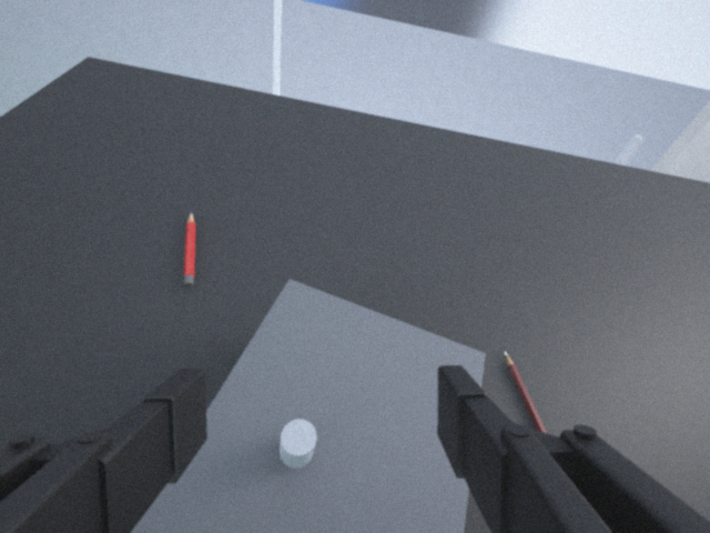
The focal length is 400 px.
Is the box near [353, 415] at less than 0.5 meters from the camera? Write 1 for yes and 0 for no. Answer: 1
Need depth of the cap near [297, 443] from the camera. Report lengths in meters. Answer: About 0.228 meters
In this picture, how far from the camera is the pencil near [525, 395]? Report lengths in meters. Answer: About 0.404 meters
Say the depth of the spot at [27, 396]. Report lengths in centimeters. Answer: About 33.3 centimeters
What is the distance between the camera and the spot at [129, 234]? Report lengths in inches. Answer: About 18.4 inches
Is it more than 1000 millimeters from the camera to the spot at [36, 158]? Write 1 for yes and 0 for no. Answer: 0
